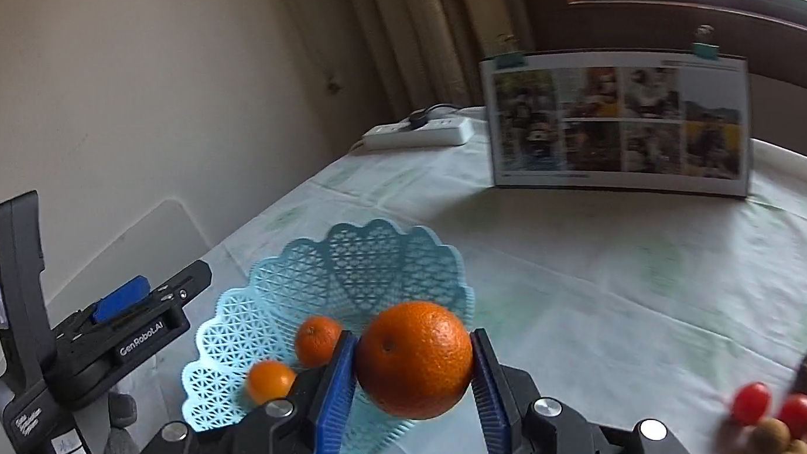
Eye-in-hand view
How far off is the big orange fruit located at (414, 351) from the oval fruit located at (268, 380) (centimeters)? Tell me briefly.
~16.7 centimetres
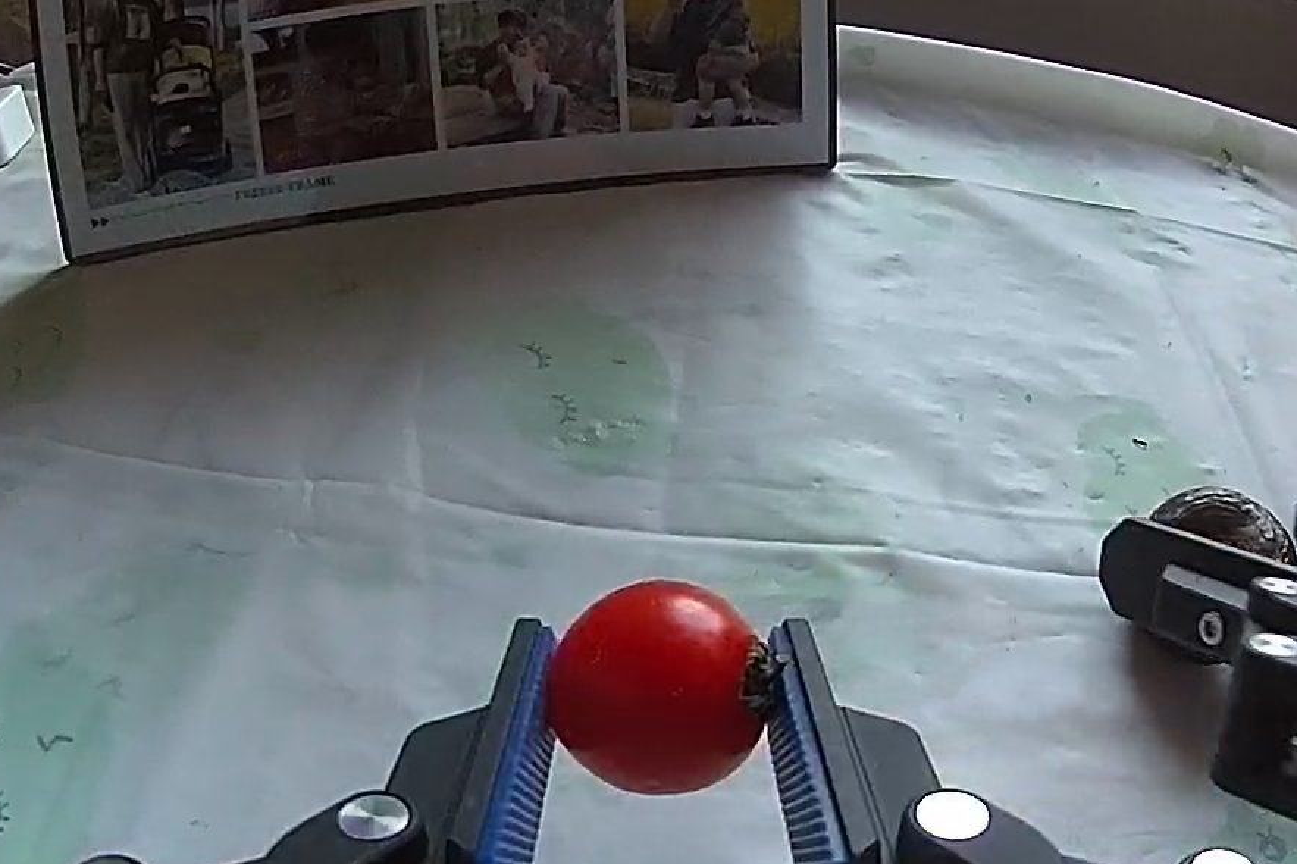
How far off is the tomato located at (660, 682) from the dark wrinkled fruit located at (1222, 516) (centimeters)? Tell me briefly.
~14.4 centimetres
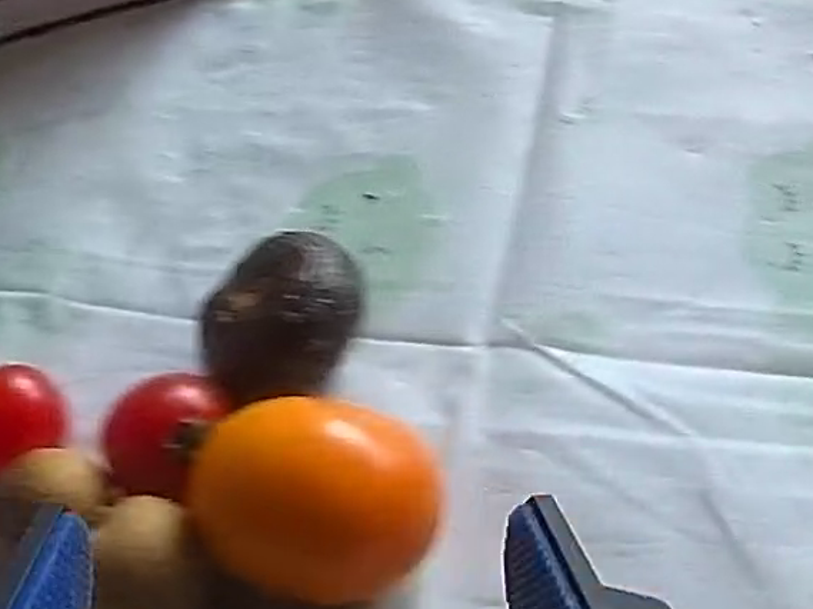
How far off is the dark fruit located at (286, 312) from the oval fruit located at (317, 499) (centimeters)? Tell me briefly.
~4.9 centimetres
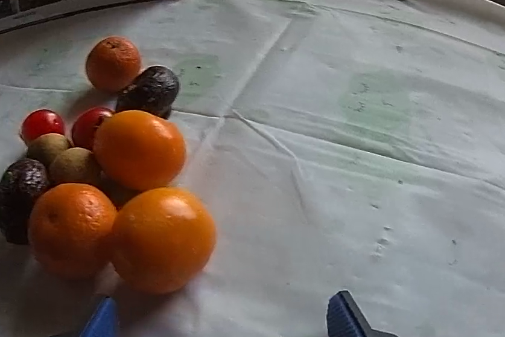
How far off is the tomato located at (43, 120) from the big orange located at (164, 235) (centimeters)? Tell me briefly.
~12.4 centimetres
